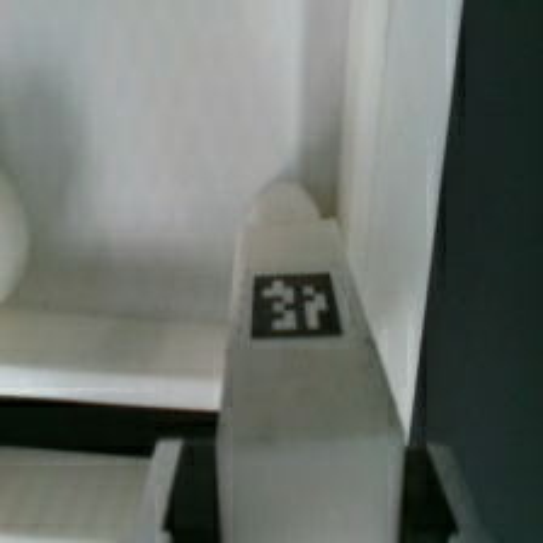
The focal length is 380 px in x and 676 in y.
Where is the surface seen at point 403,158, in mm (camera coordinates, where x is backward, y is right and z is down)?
(-120, 40, -19)

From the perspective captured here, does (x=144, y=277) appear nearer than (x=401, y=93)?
No

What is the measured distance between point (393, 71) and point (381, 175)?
0.059 ft

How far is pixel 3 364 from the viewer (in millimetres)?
135

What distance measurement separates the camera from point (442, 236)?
156 millimetres

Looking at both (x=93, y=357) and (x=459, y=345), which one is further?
(x=459, y=345)

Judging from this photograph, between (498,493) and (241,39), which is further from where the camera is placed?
(498,493)

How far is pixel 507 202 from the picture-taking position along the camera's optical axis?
0.153 metres

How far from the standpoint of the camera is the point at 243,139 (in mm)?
144

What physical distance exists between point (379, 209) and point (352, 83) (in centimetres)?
2.6

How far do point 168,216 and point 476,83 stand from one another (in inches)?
4.72

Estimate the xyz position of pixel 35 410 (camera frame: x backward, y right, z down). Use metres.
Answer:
(-0.164, -0.103, 0.035)

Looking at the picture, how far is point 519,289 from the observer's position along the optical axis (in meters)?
0.161

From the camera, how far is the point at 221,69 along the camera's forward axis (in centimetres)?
13.9

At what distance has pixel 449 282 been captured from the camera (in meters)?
0.160

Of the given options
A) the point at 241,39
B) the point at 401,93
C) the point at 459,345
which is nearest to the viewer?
the point at 401,93

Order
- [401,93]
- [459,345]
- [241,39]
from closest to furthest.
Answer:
1. [401,93]
2. [241,39]
3. [459,345]

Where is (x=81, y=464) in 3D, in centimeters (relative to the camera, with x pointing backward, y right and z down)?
(-16.4, -8.3, 4.7)

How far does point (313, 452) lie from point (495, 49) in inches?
4.90

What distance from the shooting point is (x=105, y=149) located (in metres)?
0.144

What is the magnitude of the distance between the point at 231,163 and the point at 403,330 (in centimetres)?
7.1

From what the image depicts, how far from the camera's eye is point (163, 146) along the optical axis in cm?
14.4

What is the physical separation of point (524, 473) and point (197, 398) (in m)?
0.154
